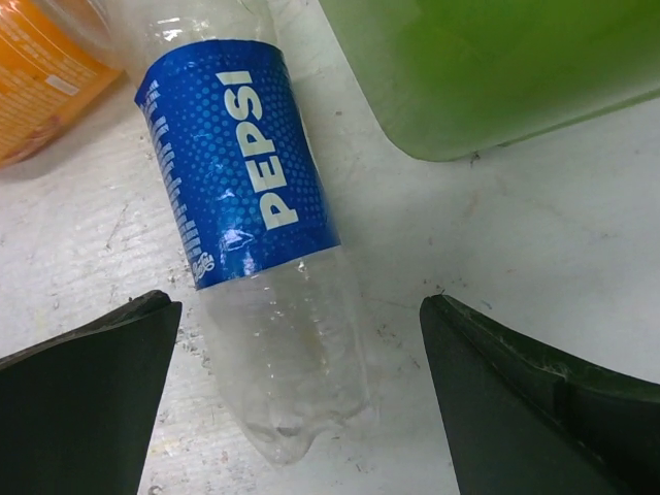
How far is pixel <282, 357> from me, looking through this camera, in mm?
144
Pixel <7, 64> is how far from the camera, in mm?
140
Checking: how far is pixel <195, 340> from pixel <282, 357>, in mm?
71
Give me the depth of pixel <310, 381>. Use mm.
143
